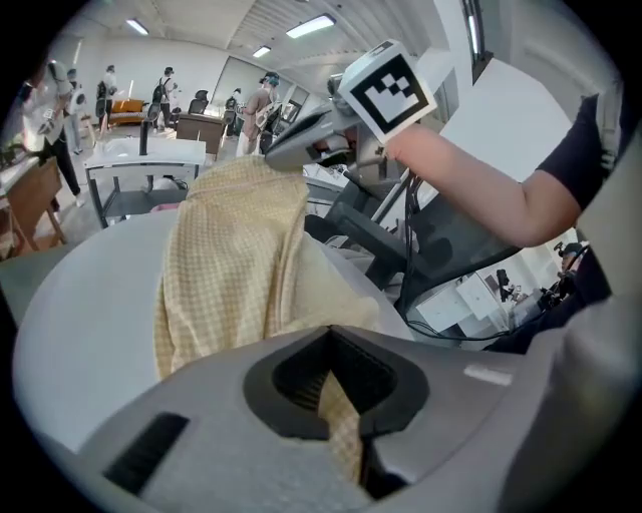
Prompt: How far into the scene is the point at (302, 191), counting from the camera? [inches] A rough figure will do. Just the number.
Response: 8

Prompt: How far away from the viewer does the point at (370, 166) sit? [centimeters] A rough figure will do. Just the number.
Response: 17

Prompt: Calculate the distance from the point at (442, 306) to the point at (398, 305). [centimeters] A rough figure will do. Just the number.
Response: 132

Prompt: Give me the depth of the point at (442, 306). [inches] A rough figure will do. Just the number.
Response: 52

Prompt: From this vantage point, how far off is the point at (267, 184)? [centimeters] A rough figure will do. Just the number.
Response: 18

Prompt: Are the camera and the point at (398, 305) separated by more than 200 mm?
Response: Yes

